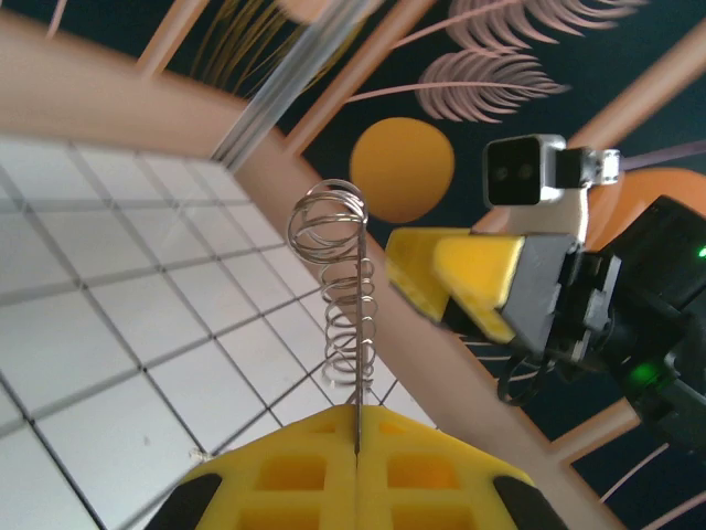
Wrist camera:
The spot at x=400, y=375 nearer to the lens than the spot at x=675, y=112? Write 1 for yes and 0 for no.
=> 0
how far apart the spot at x=675, y=112 and the spot at x=30, y=495
=> Best guess: 806 mm.
how far away is the spot at x=436, y=101 from the camera in this shot
=> It's roughly 718 mm from the lens.
Where along the depth axis is the spot at x=428, y=145, counting from the camera?
=> Somewhere near 730 mm.
Measure the straight-line distance from the spot at x=671, y=98 to the spot at x=428, y=145.
=> Looks like 339 mm.
From the spot at x=436, y=101, how far is the spot at x=400, y=375?
=> About 477 mm.
